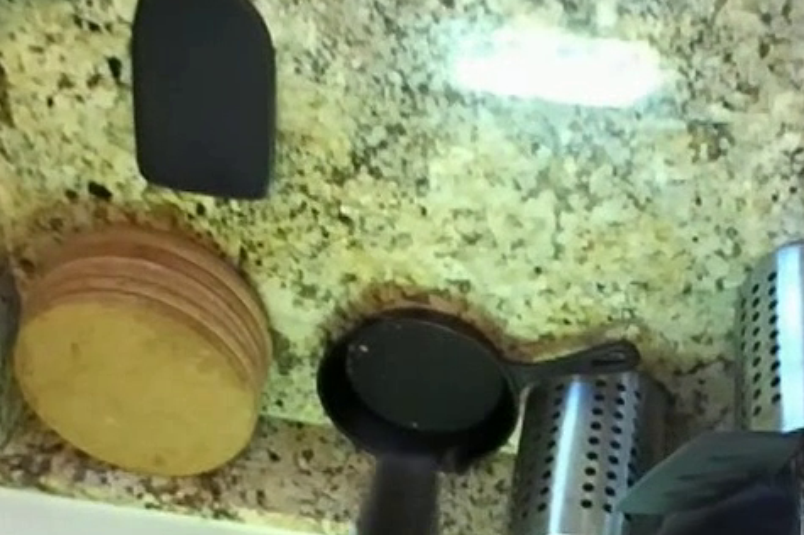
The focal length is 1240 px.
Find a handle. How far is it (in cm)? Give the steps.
Pixel: (610, 358)
Edge pixels: (508, 376), (638, 352)
Size in the image = sqrt((638 - 508)^2 + (376 - 352)^2) = 132 px
True size: about 10.2 cm
Distance from the camera = focal length * true size / size in the image = 1240 * 10.2 / 132 = 95.8 cm
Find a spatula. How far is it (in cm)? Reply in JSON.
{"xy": [203, 48], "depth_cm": 79.4}
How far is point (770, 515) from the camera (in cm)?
71.6
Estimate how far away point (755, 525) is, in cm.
71.0
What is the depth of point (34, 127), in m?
0.868
